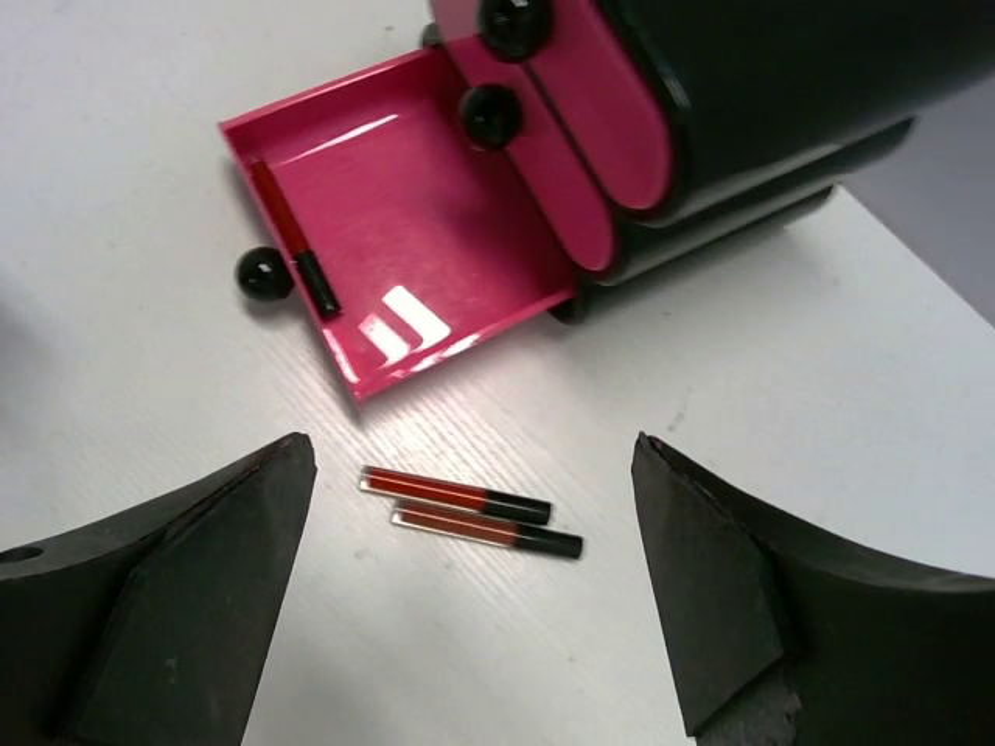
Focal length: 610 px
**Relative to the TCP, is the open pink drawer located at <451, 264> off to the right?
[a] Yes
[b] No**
b

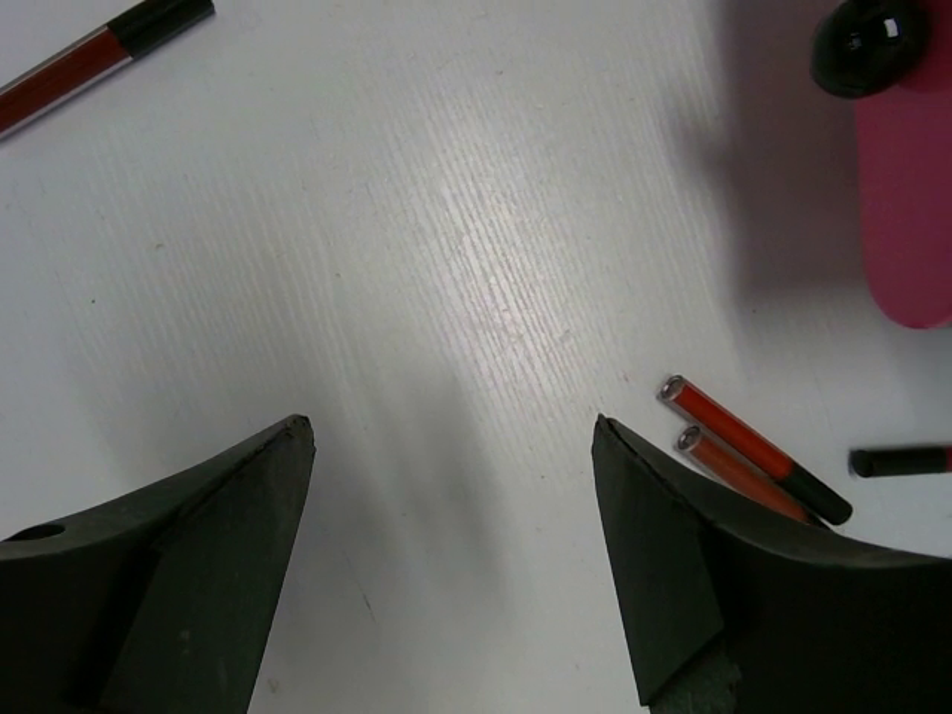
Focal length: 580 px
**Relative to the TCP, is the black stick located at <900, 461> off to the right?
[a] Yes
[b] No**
a

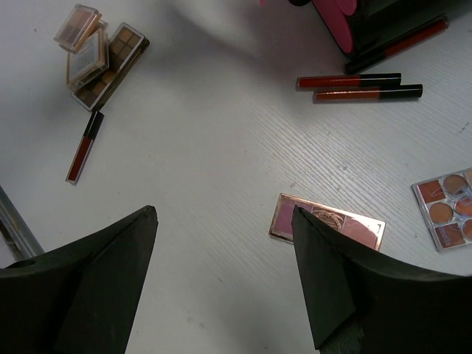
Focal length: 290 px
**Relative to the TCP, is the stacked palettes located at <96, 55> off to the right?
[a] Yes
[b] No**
b

